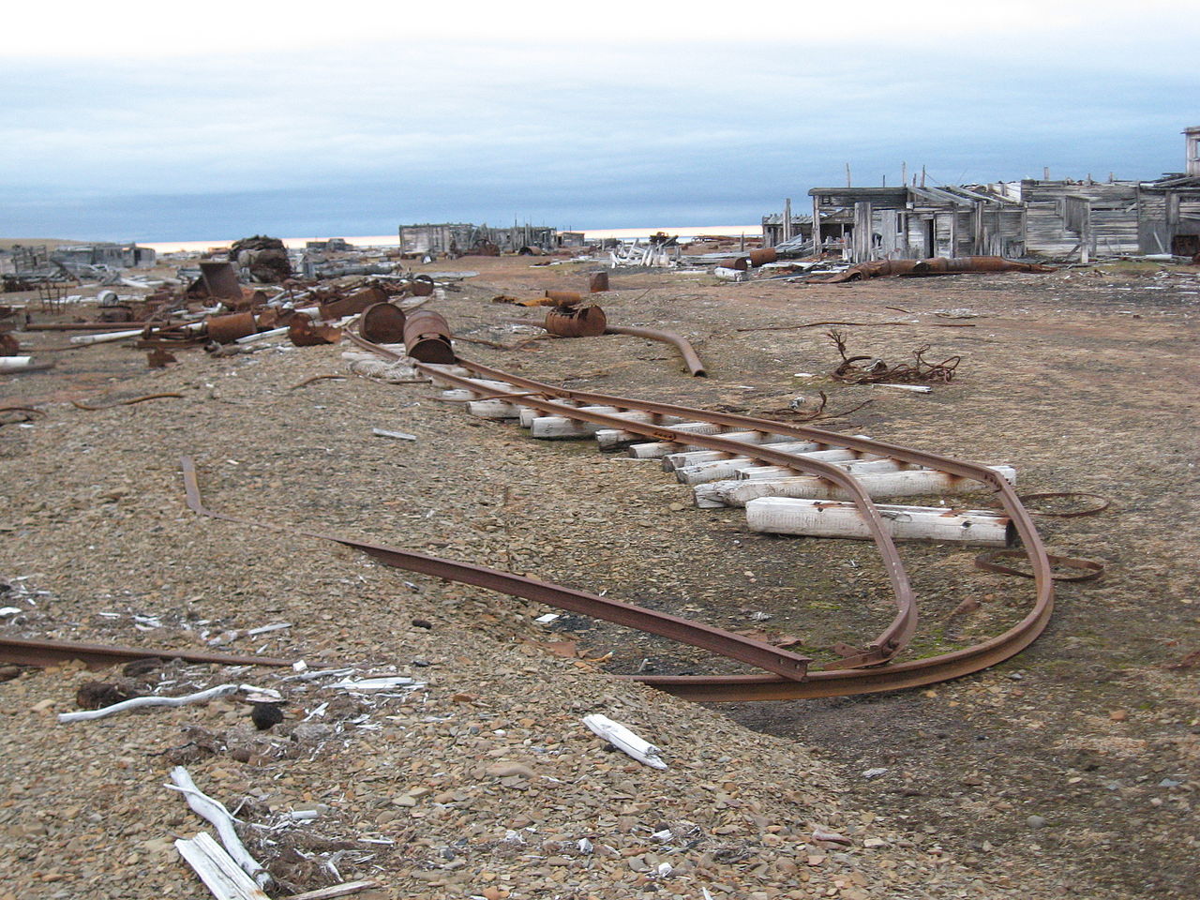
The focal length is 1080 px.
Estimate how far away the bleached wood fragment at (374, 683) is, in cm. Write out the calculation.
Endpoints: (324, 687), (420, 682)
True span ~ 39.1 cm
Apparent span = sqrt((420 - 324)**2 + (687 - 682)**2) = 96 px
Depth = focal length * true span / apparent span = 1080 * 39.1 / 96 = 439.9 cm
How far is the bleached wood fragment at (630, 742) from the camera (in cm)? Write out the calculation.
Endpoints: (585, 716), (668, 768)
True span ~ 36.6 cm
Apparent span = sqrt((668 - 585)**2 + (768 - 716)**2) = 98 px
Depth = focal length * true span / apparent span = 1080 * 36.6 / 98 = 403.3 cm
